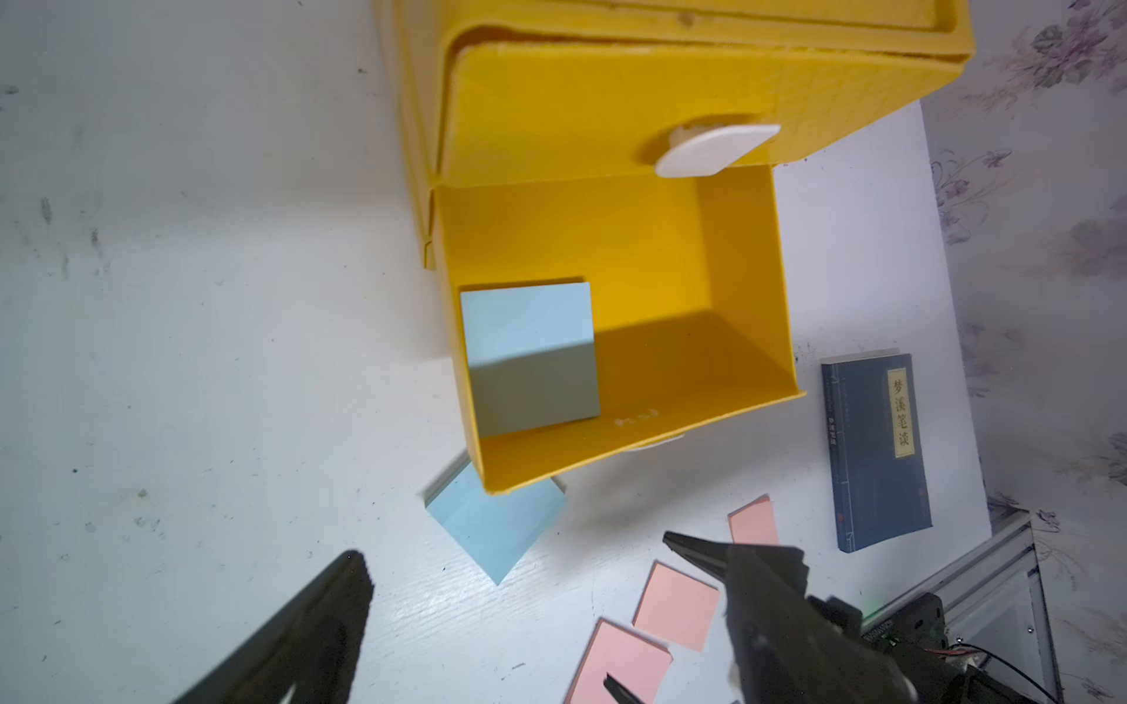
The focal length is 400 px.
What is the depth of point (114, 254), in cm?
23.3
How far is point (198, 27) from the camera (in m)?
0.250
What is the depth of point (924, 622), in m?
0.447
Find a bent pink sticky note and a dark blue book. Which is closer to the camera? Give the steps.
Bent pink sticky note: at (678, 599), depth ≈ 35.0 cm
Dark blue book: at (882, 507), depth ≈ 42.9 cm
Comparison: 35.0 < 42.9
Closer to the camera: bent pink sticky note
